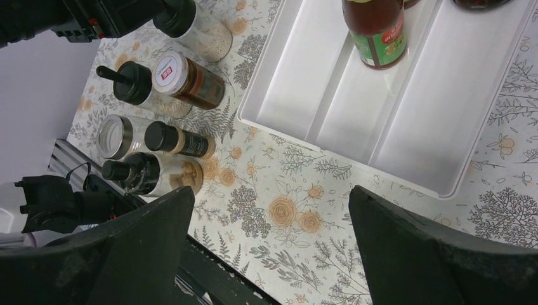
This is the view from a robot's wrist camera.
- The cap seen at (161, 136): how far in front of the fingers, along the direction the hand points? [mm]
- 165 millimeters
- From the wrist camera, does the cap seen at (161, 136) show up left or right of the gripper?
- left
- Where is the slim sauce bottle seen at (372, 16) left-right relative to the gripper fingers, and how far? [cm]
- right by 8.8 centimeters
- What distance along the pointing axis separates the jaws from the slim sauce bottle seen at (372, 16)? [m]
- 0.161 meters
